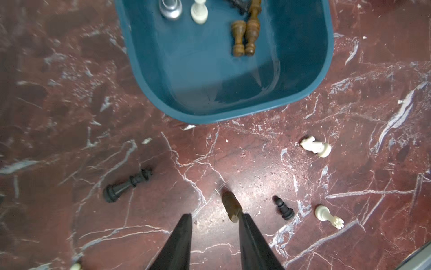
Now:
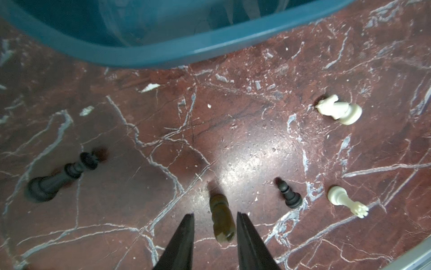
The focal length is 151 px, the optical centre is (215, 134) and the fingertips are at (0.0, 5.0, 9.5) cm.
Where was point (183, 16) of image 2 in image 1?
[212, 87]
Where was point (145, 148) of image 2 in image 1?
[182, 168]
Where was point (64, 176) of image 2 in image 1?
[128, 184]
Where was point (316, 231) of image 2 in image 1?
[308, 244]
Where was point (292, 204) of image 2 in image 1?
[286, 216]
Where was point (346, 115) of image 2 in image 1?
[321, 151]
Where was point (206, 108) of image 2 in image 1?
[224, 142]
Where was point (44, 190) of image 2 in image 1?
[114, 194]
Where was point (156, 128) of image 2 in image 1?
[190, 154]
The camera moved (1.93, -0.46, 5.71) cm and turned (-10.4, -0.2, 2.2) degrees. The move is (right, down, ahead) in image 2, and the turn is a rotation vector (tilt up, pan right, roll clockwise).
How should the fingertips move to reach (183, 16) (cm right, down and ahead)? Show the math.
Same point in image 1: (212, 87)
Lens distortion: small
Without the rotation = (212, 87) rotated by (10.4, 0.2, -2.2) degrees = (210, 55)
Shift in y = 55 - 16 = 39 px
Pixels from centre = 55 - 134 = -79 px
Depth = (focal length · move down - pixels from centre · move ahead) / shift = (151 · (-0.46) - (-79) · 5.71) / 39 = (-69.46 - (-451.09)) / 39 = 381.63 / 39 = 9.8 cm
Right of the camera ≈ -2.0 cm
Down from the camera ≈ -7.2 cm
Offset = (right, down, depth) - fingertips = (-2.0, -7.2, 9.8) - (0.0, 5.0, 9.5) = (-2.0, -12.2, 0.3) cm
If I closed now, would that point be between the fingertips? no
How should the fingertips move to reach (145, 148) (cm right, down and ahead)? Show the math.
Same point in image 1: (182, 168)
Lens distortion: small
Without the rotation = (182, 168) rotated by (10.4, 0.2, -2.2) degrees = (184, 141)
Shift in x = 184 - 145 = 39 px
Pixels from centre = 184 - 215 = -31 px
Depth = (focal length · move right - pixels from centre · move ahead) / shift = (151 · 1.93 - (-31) · 5.71) / 39 = (291.43 - (-177.01)) / 39 = 468.44 / 39 = 12.0 cm
Right of the camera = (x - centre x) · depth / focal length = (145 - 215) · 12.0 / 151 = -5.6 cm
Down from the camera = (y - centre y) · depth / focal length = (148 - 134) · 12.0 / 151 = 1.1 cm
Offset = (right, down, depth) - fingertips = (-5.6, 1.1, 12.0) - (0.0, 5.0, 9.5) = (-5.6, -3.9, 2.5) cm
If I closed now, would that point be between the fingertips? no
